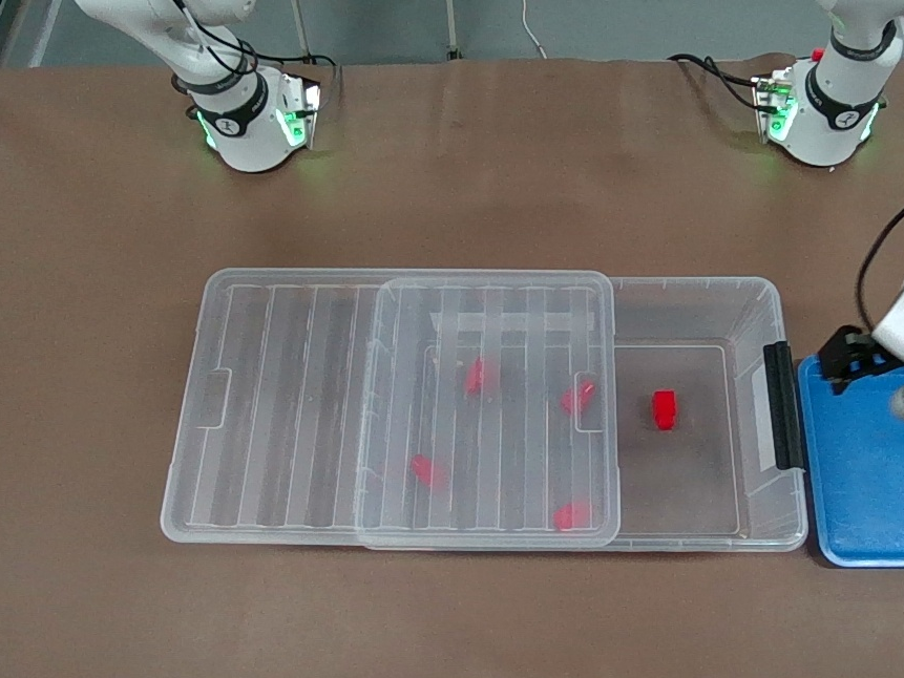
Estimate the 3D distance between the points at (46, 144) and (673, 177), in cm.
119.7
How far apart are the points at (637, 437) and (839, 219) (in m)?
0.56
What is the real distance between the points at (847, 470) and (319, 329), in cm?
82.7
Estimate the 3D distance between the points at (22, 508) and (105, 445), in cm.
14.7
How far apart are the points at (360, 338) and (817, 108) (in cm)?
86.9
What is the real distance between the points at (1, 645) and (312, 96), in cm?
106.7
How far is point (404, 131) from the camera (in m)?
1.34
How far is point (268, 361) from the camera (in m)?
0.95
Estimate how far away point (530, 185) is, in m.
1.27
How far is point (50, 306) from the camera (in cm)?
120.6
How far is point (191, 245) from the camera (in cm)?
125.1
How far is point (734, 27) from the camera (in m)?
2.49
